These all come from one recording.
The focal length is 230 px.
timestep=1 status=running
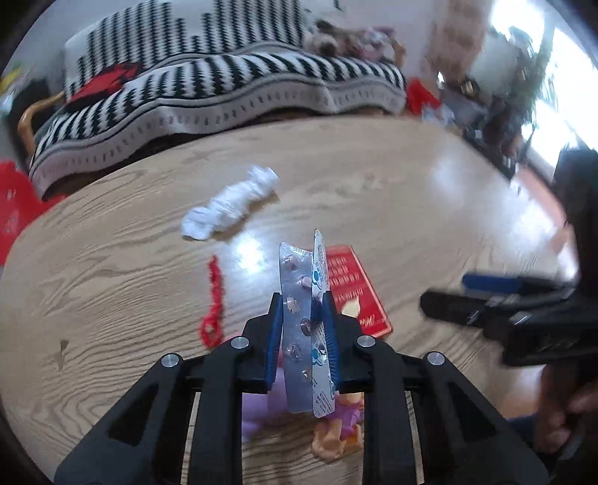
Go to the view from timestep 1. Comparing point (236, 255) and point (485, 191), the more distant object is point (485, 191).
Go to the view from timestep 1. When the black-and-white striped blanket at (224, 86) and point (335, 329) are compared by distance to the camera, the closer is point (335, 329).
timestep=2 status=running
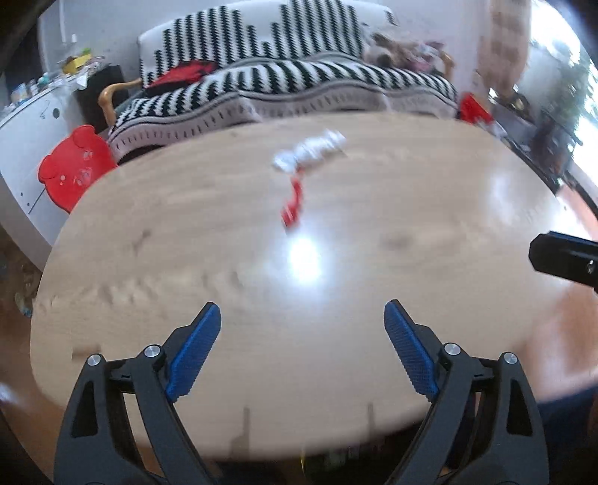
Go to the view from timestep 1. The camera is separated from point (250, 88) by 23.7 in.
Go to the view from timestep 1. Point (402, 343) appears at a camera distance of 7.1 in.
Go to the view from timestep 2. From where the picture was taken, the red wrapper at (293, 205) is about 10.8 in away.
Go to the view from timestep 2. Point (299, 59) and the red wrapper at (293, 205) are 46.0 in apart.
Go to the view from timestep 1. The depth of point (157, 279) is 7.7 in.
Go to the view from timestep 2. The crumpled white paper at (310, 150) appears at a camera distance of 12.4 in.
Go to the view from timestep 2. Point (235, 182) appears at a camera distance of 12.3 in.
